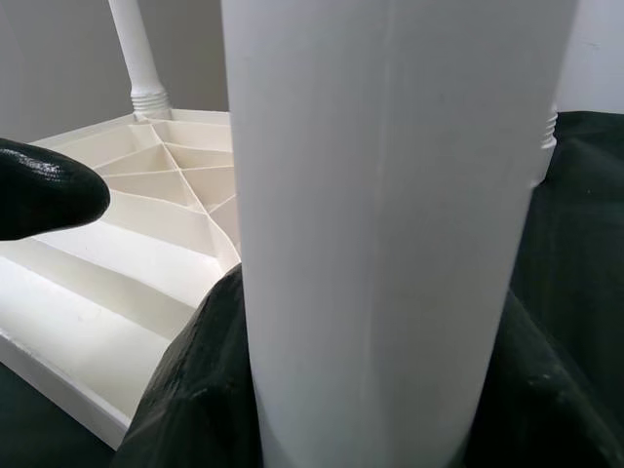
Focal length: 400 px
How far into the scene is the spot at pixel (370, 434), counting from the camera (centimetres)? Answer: 5.5
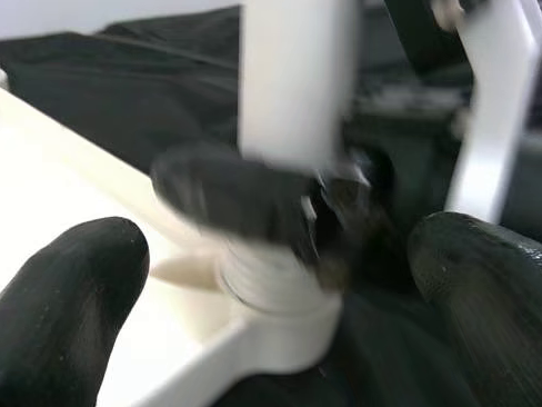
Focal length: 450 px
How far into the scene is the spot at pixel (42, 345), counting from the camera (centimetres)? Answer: 5.9
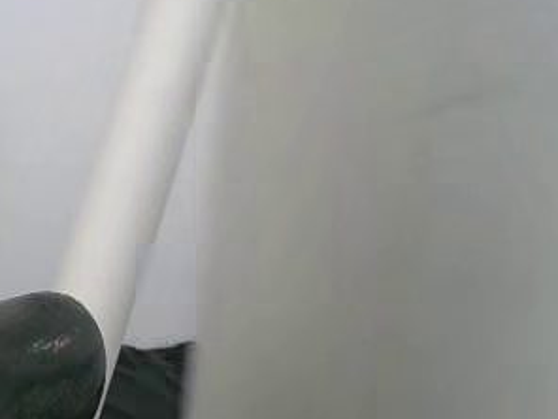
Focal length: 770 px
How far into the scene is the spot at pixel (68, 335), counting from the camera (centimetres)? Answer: 8.7
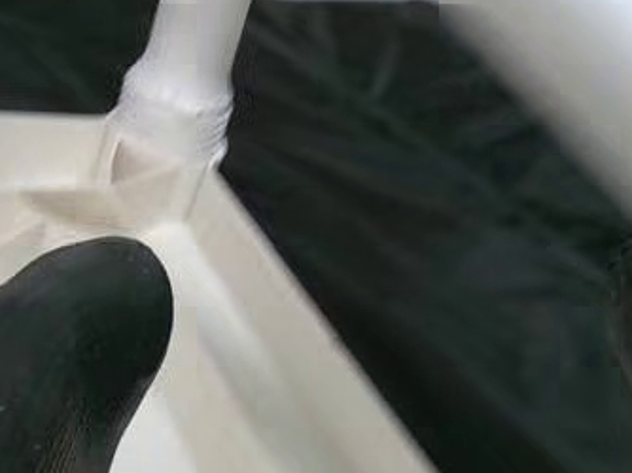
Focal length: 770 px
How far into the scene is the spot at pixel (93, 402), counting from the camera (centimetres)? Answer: 7.5
